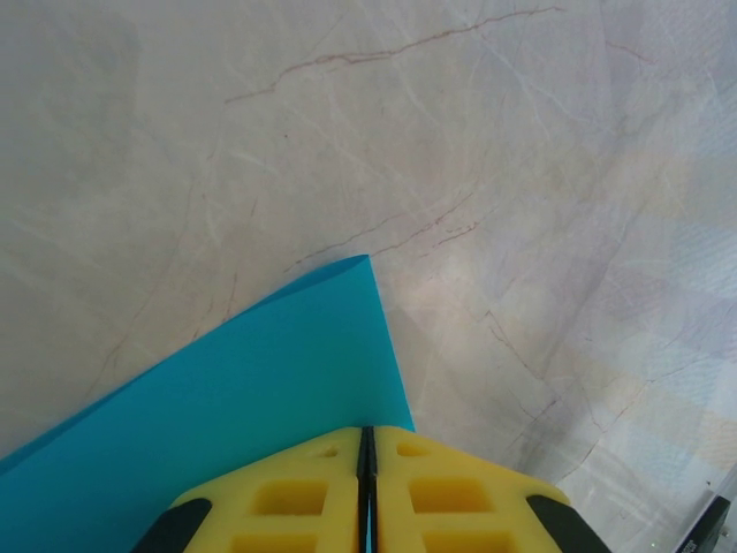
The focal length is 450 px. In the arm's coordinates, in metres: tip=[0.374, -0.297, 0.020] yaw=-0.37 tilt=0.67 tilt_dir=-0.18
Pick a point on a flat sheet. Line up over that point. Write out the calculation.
Flat sheet: at (230, 403)
Going straight down, the gripper lands at: (362, 446)
Error right in the picture ≈ -0.027 m
Error up in the picture ≈ 0.023 m
Picture right, in the arm's axes = (cos(yaw), sin(yaw)) = (cos(-0.37), sin(-0.37)) = (0.932, -0.362)
Picture up, in the arm's axes = (-sin(yaw), cos(yaw)) = (0.362, 0.932)
Move = error right · picture right + error up · picture up = -0.027 · (0.932, -0.362) + 0.023 · (0.362, 0.932) = (-0.017, 0.031) m
Target = tip + move = (0.374, -0.297) + (-0.017, 0.031) = (0.357, -0.266) m
Length of the move = √((-0.017)² + 0.031²) = 0.035 m
Lined up already (within 0.02 m)? 0.035 ≥ 0.02, so no
